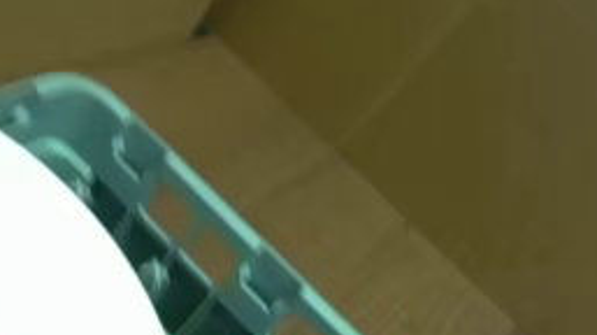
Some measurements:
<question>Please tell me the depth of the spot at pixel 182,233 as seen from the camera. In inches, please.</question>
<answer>Somewhere near 15.2 in.</answer>
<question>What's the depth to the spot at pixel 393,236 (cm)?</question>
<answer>Looks like 63.8 cm.</answer>
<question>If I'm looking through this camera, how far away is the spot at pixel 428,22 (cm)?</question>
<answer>61.5 cm from the camera.</answer>
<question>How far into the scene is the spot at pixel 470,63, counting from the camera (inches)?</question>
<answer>Its depth is about 23.9 in.</answer>
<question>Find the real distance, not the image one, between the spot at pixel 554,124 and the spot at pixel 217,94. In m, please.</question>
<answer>Best guess: 0.263 m.</answer>
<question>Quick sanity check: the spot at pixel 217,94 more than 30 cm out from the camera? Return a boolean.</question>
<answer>true</answer>
